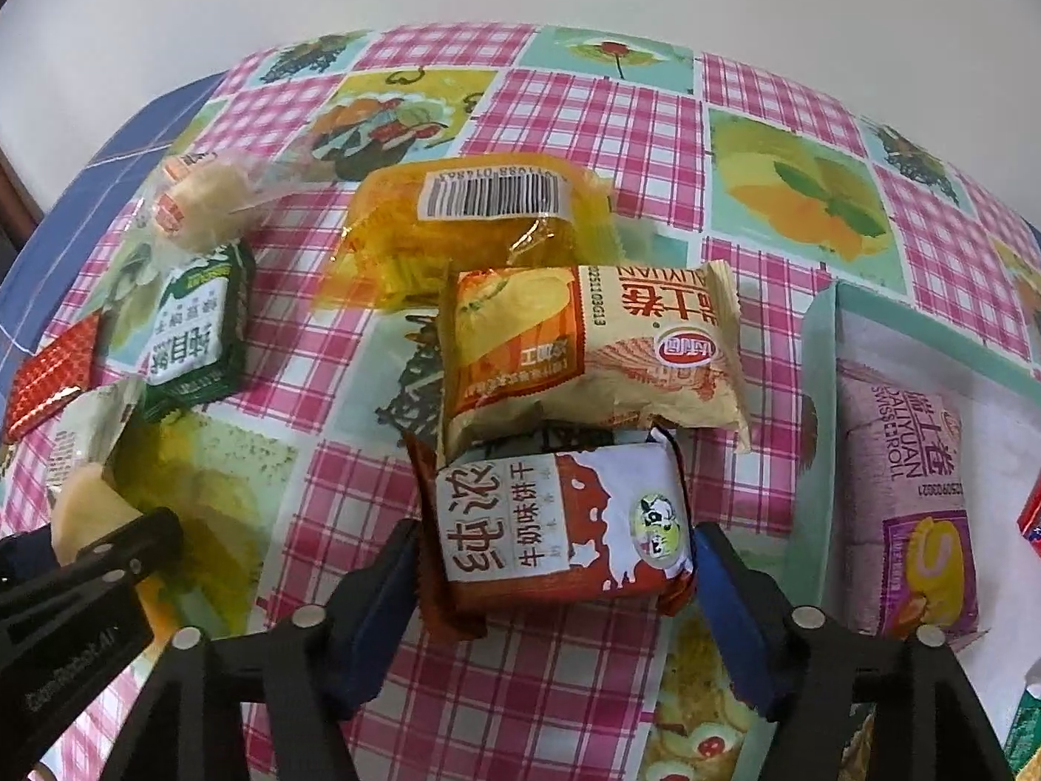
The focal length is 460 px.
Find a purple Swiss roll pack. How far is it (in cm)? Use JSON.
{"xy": [908, 505], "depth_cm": 9.8}
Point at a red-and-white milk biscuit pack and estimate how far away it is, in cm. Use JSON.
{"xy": [560, 538], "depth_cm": 10.7}
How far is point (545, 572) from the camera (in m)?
0.104
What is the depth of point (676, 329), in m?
0.115
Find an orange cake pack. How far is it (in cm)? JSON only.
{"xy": [590, 357], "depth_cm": 11.4}
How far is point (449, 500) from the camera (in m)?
0.111
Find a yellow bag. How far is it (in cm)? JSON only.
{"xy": [472, 224], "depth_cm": 13.2}
